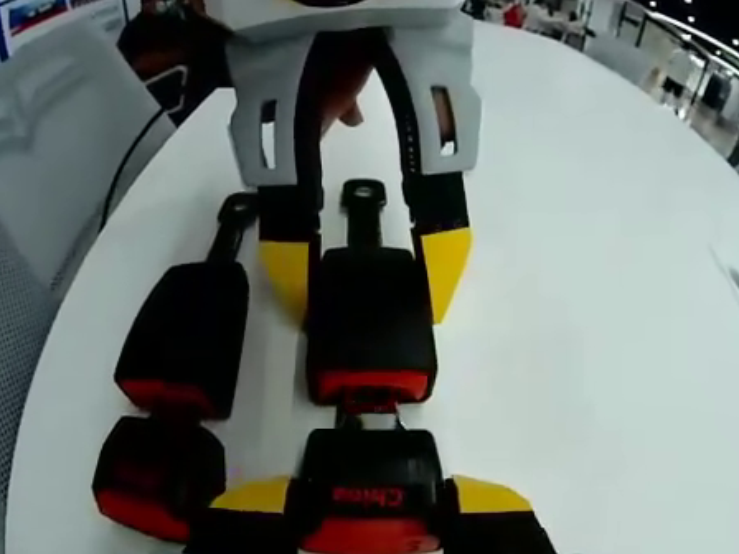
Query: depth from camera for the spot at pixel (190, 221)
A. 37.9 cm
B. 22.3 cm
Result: B
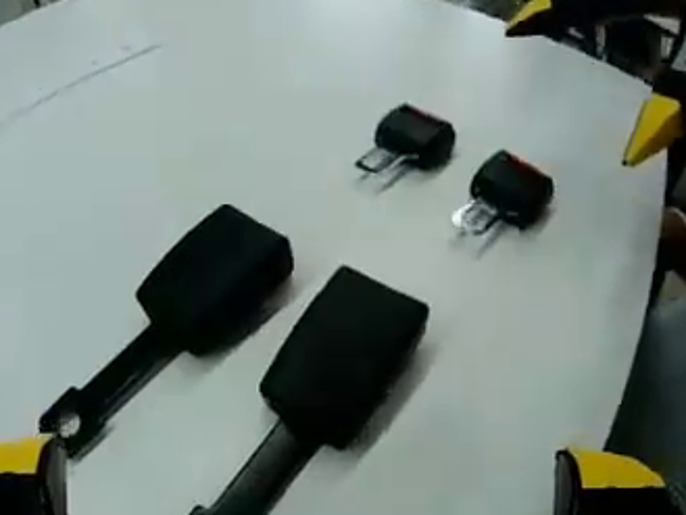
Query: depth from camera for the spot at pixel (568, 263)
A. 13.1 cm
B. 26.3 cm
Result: B
